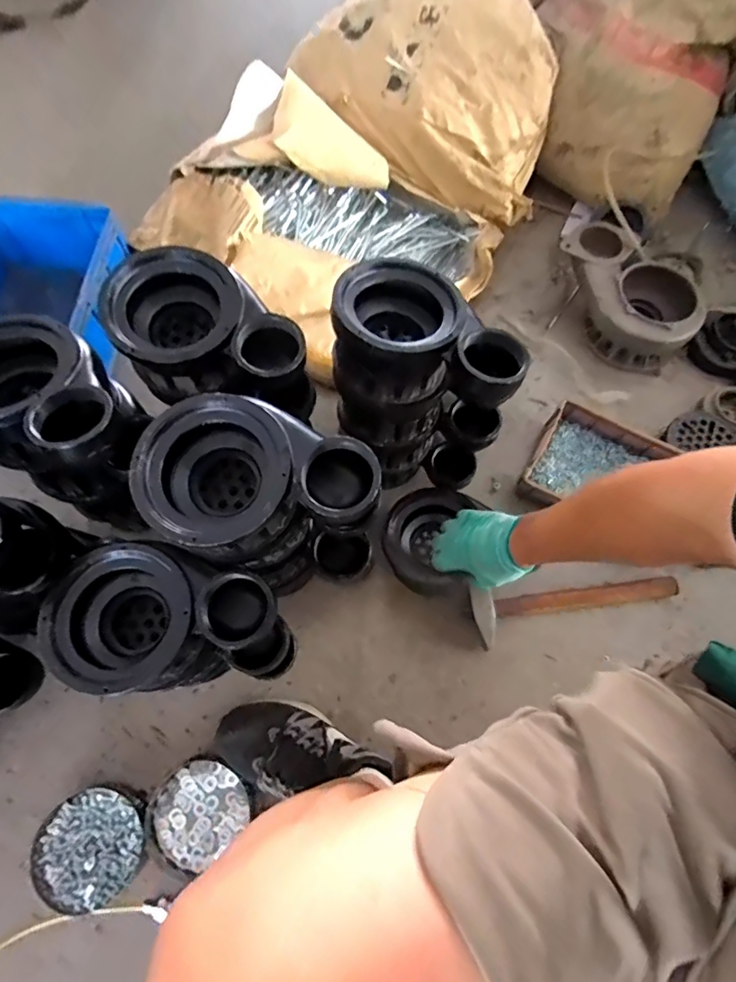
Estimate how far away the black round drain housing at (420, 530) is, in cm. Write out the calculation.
Edge pixels: (446, 489), (413, 591)
Physical size ≈ 15.9 cm
Size in pixels = √((446 - 413)² + (591 - 489)²) = 107 px
Focal length ≈ 490 px
Depth = focal length × physical size / size in pixels = 490 × 15.9 / 107 = 72.8 cm
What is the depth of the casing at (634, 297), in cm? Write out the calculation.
Edge pixels: (560, 241), (701, 326)
Physical size ≈ 31.3 cm
Size in pixels = √((701 - 560)² + (326 - 241)²) = 165 px
Depth = focal length × physical size / size in pixels = 490 × 31.3 / 165 = 93.0 cm
